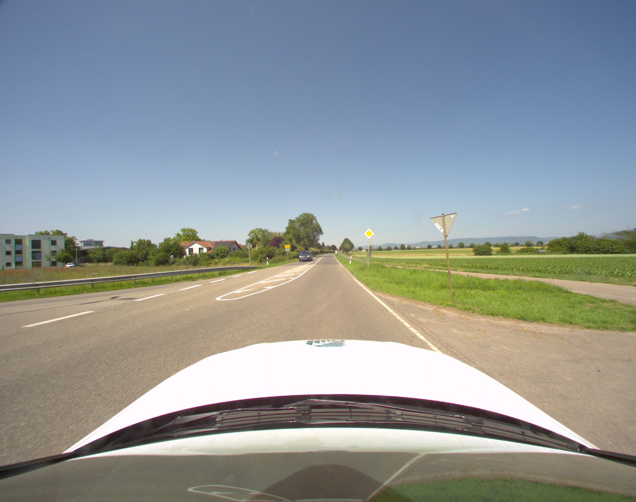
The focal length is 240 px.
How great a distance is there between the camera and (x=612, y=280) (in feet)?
39.8

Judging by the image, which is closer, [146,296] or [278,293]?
[278,293]

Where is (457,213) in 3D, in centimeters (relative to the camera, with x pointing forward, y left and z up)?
(766, -433, 116)

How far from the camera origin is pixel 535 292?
9.83 m

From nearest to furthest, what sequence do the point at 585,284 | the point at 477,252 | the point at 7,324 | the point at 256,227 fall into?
the point at 7,324 → the point at 585,284 → the point at 256,227 → the point at 477,252

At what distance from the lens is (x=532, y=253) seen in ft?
230

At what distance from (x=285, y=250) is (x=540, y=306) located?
46.7 meters

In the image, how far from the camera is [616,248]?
55708mm

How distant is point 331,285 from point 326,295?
8.61ft

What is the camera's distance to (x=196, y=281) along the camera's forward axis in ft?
53.8

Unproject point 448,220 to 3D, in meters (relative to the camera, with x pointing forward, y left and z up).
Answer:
(7.75, -4.10, 0.94)

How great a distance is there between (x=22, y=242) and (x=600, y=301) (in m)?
101

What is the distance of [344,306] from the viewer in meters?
6.55

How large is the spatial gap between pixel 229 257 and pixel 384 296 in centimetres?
5536

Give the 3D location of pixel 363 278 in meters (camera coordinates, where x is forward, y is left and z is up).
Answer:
(12.65, -2.16, -1.49)

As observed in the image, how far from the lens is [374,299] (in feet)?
24.2

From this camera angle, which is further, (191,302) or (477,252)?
(477,252)

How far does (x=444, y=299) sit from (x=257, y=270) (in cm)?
1853

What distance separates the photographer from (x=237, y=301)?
7.75m

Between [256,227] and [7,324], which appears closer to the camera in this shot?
[7,324]

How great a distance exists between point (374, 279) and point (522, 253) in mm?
82529

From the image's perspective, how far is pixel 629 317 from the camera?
525cm

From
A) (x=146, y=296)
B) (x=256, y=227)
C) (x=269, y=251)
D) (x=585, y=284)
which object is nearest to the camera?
(x=146, y=296)
